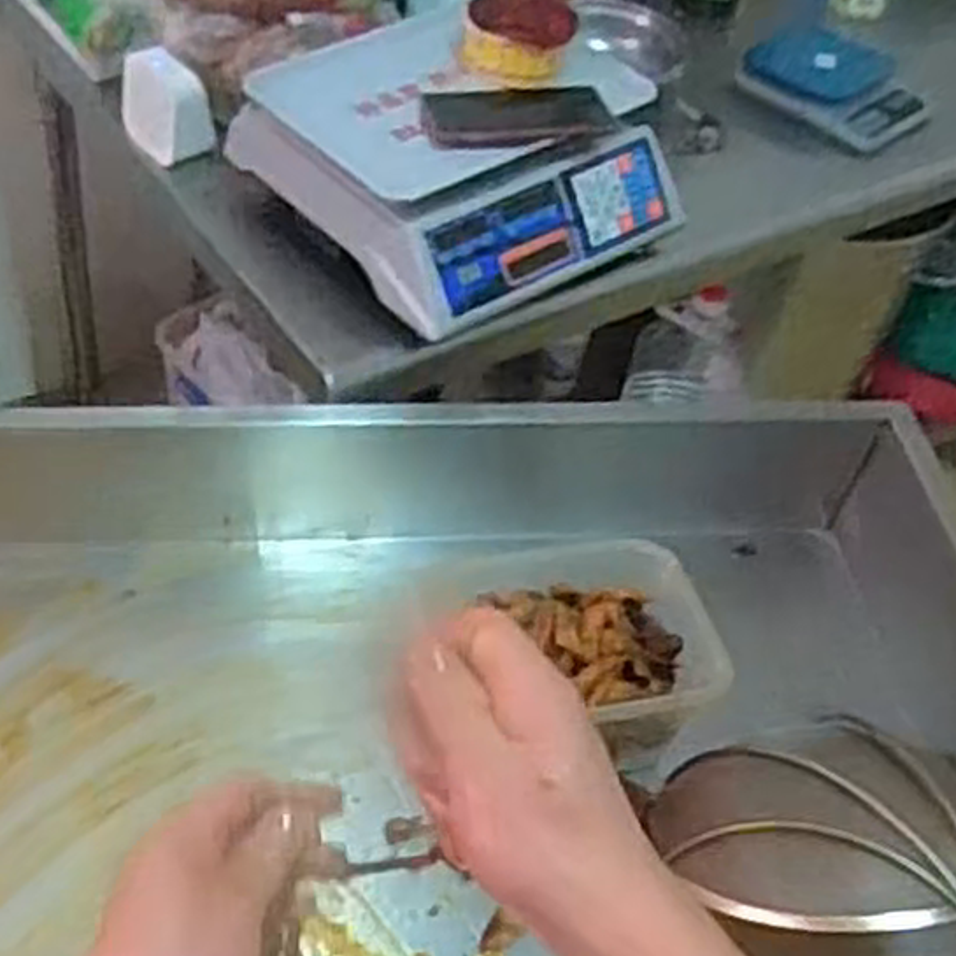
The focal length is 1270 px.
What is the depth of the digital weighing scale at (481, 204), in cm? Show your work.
Edge pixels: (312, 228), (651, 79)
Physical size ~ 32.5 cm
Size in the image = sqrt((651 - 312)**2 + (228 - 79)**2) = 370 px
Distance from the camera = focal length * physical size / size in the image = 1270 * 32.5 / 370 = 111.6 cm
